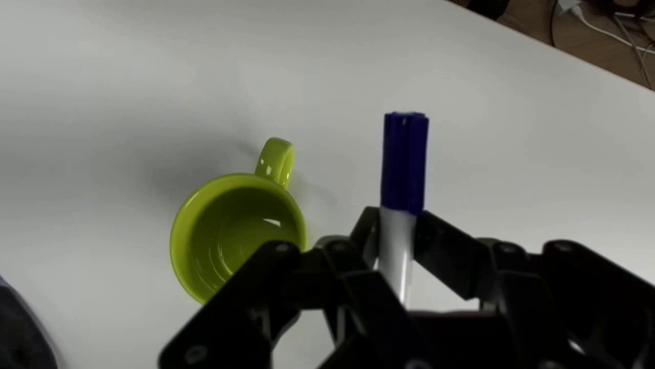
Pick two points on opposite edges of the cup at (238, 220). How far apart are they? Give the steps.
True size ≈ 8.2 cm
Endpoints: (170, 257), (289, 193)
Size in pixels = √((289 - 170)² + (257 - 193)²) = 135 px
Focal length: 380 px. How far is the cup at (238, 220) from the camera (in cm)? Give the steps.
Distance from the camera = focal length · true size / size in pixels = 380 · 8.2 / 135 = 23.1 cm
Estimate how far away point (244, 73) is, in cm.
34.8
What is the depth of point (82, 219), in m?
0.326
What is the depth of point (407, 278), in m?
0.163
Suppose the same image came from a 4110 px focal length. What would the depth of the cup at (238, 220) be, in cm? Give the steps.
Distance from the camera = focal length · true size / size in pixels = 4110 · 8.2 / 135 = 249.6 cm
